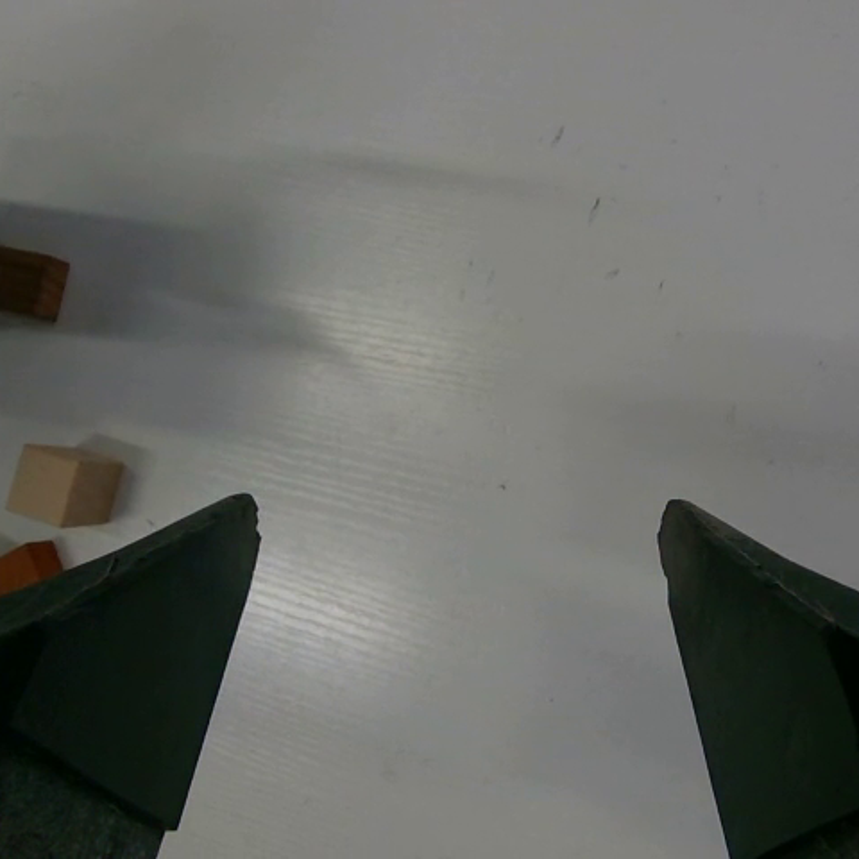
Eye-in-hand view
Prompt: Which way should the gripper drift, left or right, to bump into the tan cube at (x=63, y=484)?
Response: Left

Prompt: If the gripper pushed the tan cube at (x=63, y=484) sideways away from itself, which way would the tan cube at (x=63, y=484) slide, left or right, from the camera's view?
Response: Left

